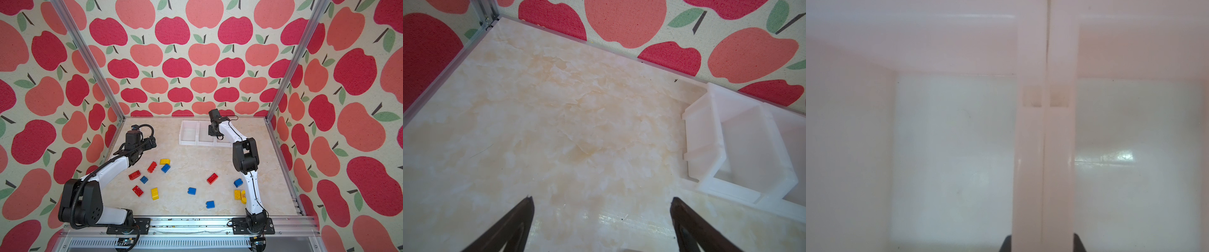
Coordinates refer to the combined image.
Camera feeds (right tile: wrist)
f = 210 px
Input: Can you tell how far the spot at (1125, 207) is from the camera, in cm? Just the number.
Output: 13.9
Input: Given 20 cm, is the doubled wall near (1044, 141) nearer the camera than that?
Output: Yes.
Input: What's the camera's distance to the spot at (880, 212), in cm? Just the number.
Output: 16.5
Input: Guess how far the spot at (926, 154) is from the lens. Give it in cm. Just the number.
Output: 16.7
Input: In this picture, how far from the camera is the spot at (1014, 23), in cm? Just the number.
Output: 8.4
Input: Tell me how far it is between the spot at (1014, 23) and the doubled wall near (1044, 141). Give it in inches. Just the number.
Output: 1.8
